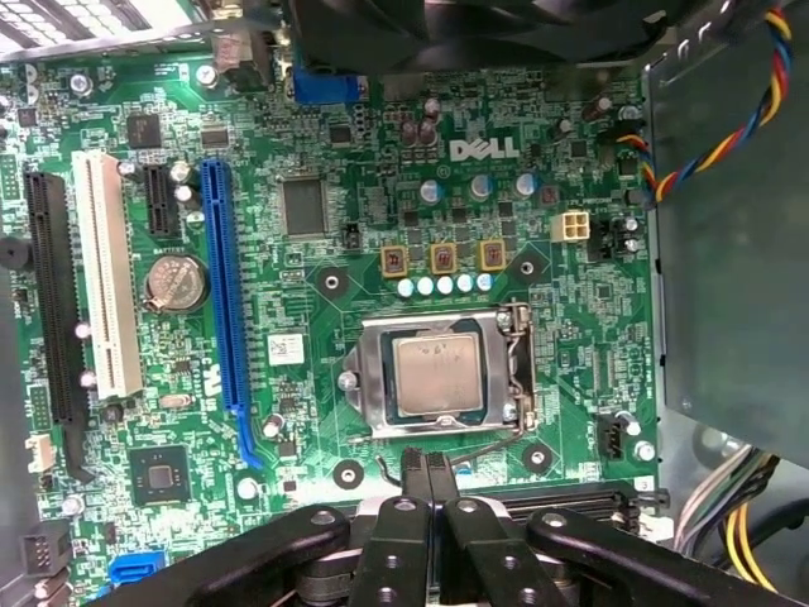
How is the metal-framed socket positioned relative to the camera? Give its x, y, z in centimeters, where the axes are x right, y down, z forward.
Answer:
(-1.3, 2.6, 19.1)
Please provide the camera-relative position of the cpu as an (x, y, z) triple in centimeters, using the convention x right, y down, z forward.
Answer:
(1.3, 2.3, 18.8)
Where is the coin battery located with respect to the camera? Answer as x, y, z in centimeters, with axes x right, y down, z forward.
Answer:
(-8.3, -1.2, 18.2)
